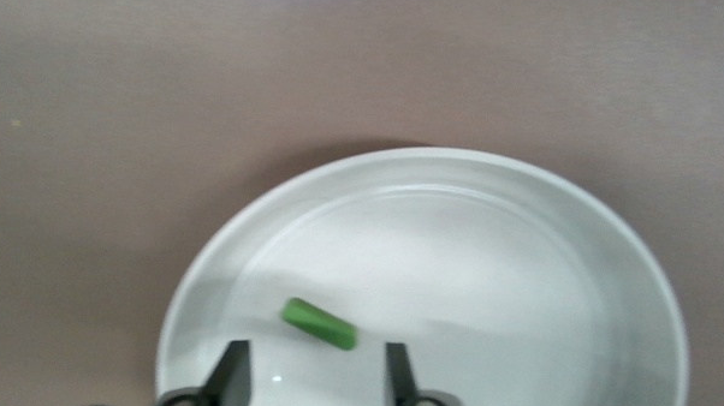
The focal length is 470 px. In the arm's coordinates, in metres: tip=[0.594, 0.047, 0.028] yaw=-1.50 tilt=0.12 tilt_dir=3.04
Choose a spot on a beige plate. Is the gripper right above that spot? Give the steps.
Beige plate: at (504, 258)
Going straight down, the gripper lands at: (324, 330)
Offset right in the picture ~ 0.071 m
Offset up in the picture ~ 0.030 m
Picture right, in the arm's axes = (cos(yaw), sin(yaw)) = (cos(-1.50), sin(-1.50)) = (0.071, -0.997)
Picture up, in the arm's axes = (-sin(yaw), cos(yaw)) = (0.997, 0.071)
Move = offset right * picture right + offset up * picture up = 0.071 * (0.071, -0.997) + 0.030 * (0.997, 0.071) = (0.035, -0.069) m
New position = tip + move = (0.594, 0.047) + (0.035, -0.069) = (0.629, -0.022) m
Distance to move = sqrt(0.035**2 + (-0.069)**2) = 0.077 m
Lined up (within 0.02 m)? 0.077 >= 0.02, so no
